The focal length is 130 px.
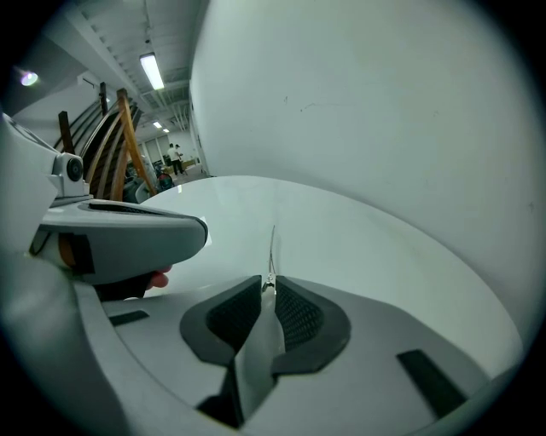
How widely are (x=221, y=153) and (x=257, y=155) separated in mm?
773

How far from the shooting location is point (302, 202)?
0.28 metres

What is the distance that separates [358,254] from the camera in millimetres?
161

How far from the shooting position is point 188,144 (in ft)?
13.64

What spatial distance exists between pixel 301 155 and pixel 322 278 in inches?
12.65

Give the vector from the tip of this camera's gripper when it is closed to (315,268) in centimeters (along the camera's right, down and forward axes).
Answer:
(6.7, 1.6, 5.3)

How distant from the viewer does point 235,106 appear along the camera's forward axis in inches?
21.27

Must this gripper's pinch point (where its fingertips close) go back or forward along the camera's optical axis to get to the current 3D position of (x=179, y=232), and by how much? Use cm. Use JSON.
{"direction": "back", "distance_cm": 3.3}

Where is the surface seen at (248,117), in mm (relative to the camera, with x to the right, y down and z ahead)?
(-94, -435, 484)

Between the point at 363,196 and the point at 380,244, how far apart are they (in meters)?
0.12

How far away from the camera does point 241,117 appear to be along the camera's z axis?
541mm

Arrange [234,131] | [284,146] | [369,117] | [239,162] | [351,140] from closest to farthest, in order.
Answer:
[369,117], [351,140], [284,146], [234,131], [239,162]

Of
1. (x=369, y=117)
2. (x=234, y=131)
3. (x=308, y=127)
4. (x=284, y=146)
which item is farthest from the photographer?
(x=234, y=131)

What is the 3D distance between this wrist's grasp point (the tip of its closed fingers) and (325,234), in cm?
13.8

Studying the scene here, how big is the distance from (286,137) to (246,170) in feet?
1.41

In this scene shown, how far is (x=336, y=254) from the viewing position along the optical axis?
171mm

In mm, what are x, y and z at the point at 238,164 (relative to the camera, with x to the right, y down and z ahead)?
(-215, -351, 838)

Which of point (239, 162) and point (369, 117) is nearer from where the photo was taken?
point (369, 117)

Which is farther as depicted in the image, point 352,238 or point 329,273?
point 352,238

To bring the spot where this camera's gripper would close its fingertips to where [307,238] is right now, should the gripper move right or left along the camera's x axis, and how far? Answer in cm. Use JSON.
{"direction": "right", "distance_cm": 6.7}

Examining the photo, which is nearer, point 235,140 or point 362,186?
point 362,186

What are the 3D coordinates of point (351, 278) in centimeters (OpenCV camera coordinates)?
(10.3, 7.8, 13.9)

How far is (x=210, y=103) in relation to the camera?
2.919 ft

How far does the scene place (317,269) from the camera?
0.16 m

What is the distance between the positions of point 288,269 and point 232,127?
83.1 centimetres

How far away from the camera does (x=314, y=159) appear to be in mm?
316

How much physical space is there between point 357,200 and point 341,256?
163 mm
